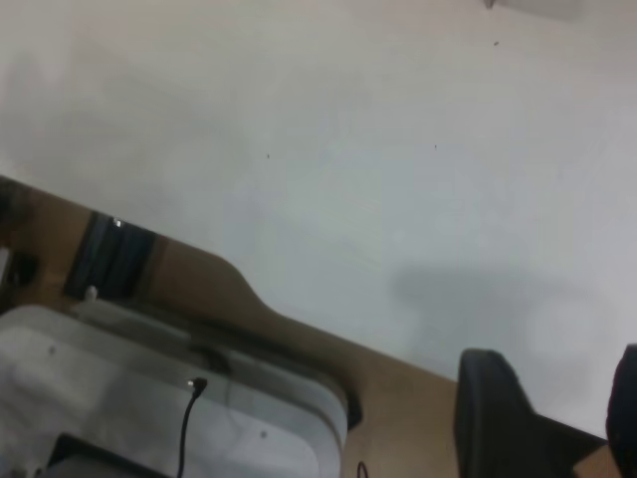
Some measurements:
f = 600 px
Question: Who's closer to the camera, the spot at pixel (29, 296) or the spot at pixel (78, 192)?
Answer: The spot at pixel (78, 192).

Question: So how far away from us is the white box @ (149, 399) in this picture?
Answer: 77.5 centimeters.

Question: Between the spot at pixel (558, 89) and the white box @ (149, 399), what's the distance?
Answer: 59.6 centimeters.

